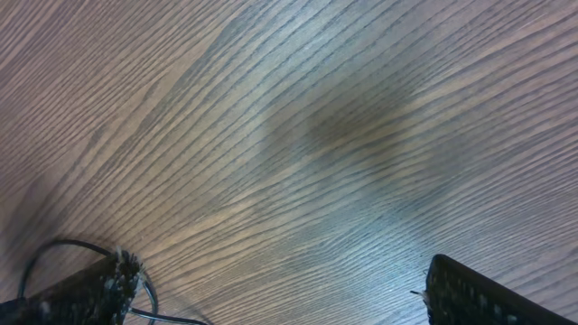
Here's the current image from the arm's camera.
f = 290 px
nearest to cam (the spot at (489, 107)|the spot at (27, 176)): The spot at (489, 107).
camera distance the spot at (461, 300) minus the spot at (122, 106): -0.181 m.
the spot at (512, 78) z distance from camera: 0.202 m.
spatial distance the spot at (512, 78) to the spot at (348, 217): 0.155 m.
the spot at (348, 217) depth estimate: 0.248 m.
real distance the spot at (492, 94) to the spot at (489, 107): 0.010 m.
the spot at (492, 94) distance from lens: 0.206 m.
